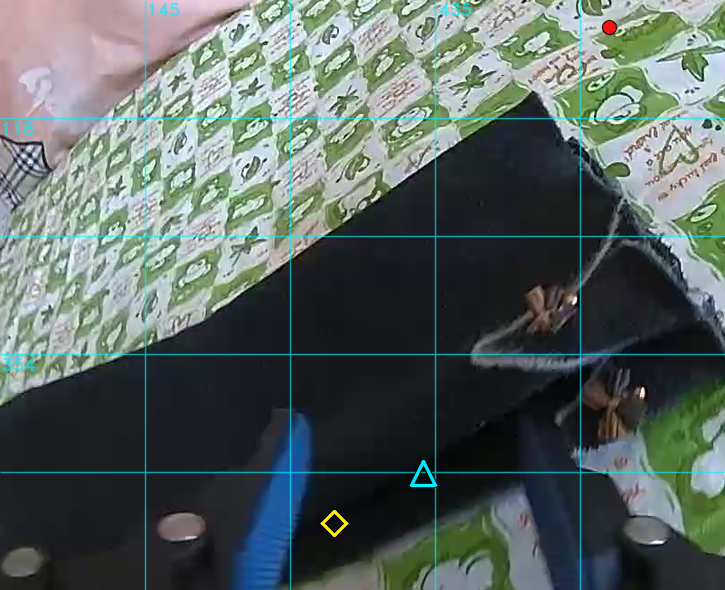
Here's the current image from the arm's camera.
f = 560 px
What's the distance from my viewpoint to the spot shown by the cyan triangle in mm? 142
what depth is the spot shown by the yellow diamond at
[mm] 152
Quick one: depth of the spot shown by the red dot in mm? 230
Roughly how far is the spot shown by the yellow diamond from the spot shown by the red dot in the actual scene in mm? 247
